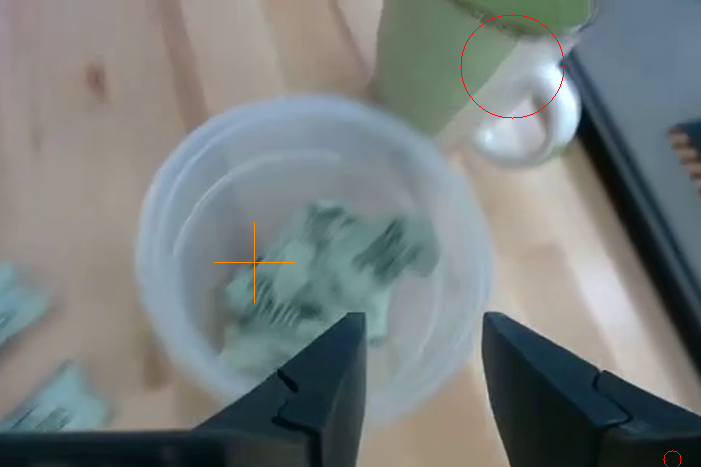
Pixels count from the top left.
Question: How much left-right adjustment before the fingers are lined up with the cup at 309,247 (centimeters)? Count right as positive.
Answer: -4.3

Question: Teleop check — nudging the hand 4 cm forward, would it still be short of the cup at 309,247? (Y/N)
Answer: Y

